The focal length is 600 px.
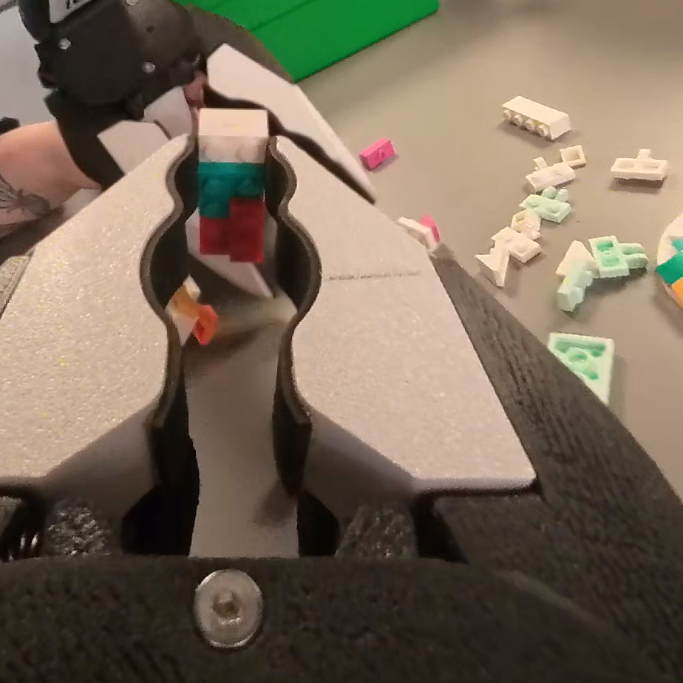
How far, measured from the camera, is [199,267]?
28.8cm

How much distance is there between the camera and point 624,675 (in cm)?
5.9

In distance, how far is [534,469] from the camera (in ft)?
0.245

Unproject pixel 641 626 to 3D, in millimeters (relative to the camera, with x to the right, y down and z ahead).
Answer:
(25, 23, 66)

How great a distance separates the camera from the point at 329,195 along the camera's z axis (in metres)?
0.108

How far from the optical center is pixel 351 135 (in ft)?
1.082

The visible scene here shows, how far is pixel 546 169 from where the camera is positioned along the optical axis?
249mm

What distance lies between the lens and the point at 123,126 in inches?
9.24

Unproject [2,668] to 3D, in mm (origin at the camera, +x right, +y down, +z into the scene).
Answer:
(-27, 25, 50)

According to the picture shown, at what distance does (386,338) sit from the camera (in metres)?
0.085

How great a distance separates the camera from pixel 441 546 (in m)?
0.071
